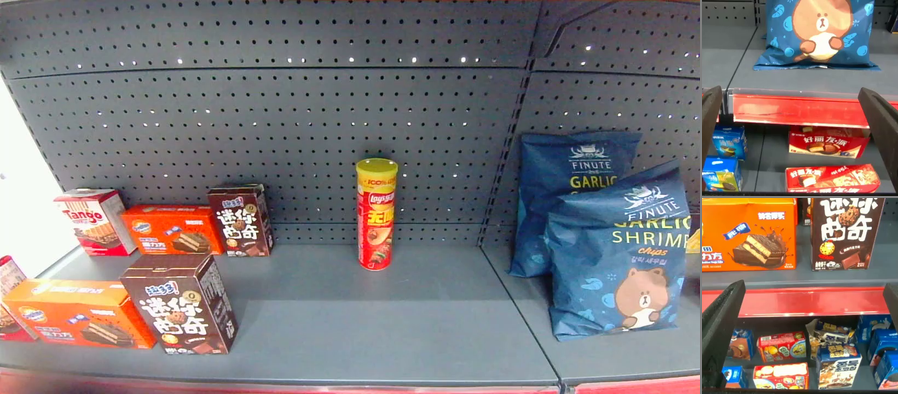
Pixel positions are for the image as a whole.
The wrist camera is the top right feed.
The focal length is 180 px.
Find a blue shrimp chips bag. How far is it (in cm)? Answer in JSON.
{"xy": [815, 32], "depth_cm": 28.7}
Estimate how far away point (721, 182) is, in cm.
50.6
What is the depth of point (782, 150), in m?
0.647
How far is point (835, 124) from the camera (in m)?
0.267
